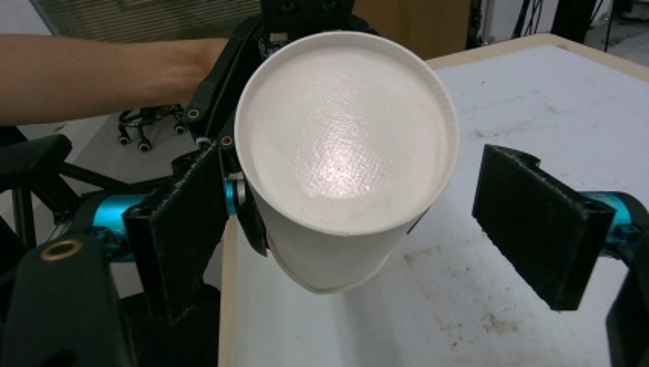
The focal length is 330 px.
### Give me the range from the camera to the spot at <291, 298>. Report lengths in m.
~0.26 m

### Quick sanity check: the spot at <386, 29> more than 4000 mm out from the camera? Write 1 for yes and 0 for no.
0

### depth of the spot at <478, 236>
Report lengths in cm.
~27 cm

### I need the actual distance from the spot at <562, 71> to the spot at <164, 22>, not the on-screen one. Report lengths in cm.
~309 cm

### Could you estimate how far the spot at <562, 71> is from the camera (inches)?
~18 in

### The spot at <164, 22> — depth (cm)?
~277 cm

